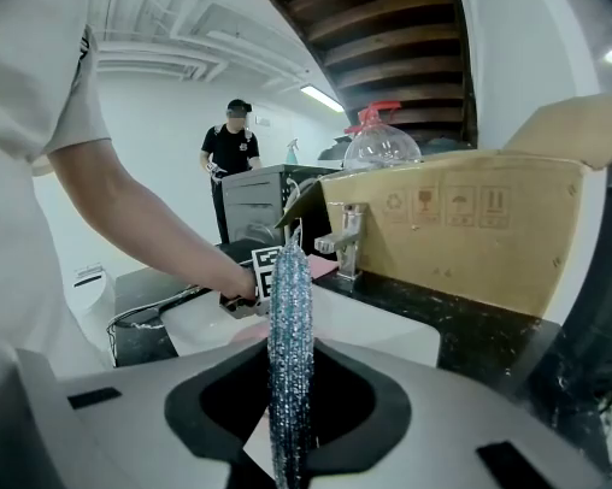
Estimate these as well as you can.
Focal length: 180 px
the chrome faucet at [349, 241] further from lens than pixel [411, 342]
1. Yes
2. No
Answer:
1
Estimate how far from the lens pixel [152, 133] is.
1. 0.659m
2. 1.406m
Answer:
2
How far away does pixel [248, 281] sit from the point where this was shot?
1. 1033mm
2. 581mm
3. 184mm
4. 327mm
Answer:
4
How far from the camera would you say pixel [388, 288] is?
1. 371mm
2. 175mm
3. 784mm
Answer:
1
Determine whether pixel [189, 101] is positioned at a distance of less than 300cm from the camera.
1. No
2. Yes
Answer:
2
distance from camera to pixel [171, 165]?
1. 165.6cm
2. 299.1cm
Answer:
1
